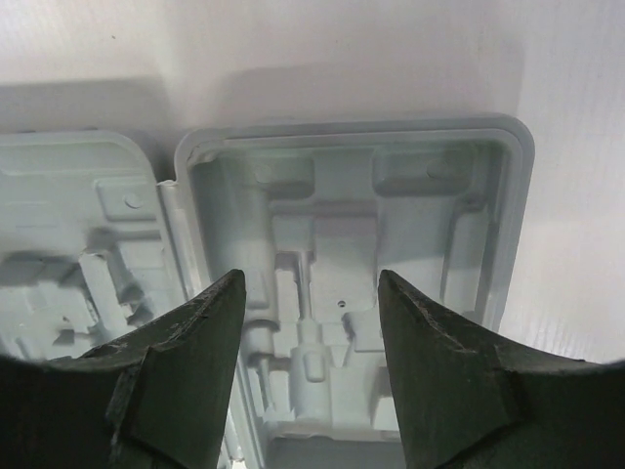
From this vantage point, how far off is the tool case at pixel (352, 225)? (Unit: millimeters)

152 mm.

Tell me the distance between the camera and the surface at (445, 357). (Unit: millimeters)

76 mm.

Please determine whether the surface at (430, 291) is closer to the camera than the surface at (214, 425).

Nope.

